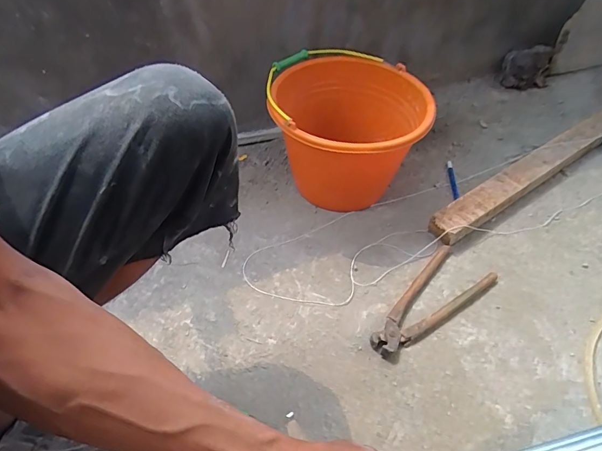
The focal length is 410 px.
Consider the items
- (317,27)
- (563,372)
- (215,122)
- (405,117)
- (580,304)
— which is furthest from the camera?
(317,27)

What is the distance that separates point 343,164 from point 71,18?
0.530 metres

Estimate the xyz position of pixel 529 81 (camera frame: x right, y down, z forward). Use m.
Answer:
(0.559, -0.351, 1.022)

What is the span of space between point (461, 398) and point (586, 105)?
804 millimetres

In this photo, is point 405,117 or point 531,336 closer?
point 531,336

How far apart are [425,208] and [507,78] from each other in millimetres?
477

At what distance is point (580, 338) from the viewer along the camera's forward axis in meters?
0.615

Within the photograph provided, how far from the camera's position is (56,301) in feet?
0.915

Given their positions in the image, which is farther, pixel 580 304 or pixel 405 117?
pixel 405 117

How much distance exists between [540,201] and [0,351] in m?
0.860

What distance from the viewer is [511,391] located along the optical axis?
0.569 m

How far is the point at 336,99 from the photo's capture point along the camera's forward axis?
2.699 ft

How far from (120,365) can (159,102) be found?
0.200m

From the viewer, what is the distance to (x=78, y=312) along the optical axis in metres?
0.284

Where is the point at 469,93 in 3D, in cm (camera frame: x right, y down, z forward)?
(41.1, -32.3, 102.1)

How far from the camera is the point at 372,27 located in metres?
0.929

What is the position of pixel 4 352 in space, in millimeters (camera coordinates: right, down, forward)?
(-190, 81, 257)

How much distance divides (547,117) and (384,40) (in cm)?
42.5

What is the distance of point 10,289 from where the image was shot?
0.869 feet

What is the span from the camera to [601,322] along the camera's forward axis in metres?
0.633

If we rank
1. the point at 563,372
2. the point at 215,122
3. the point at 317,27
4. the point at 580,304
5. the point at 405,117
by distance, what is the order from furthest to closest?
the point at 317,27
the point at 405,117
the point at 580,304
the point at 563,372
the point at 215,122

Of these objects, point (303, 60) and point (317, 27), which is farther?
point (317, 27)

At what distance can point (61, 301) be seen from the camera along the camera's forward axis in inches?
11.08
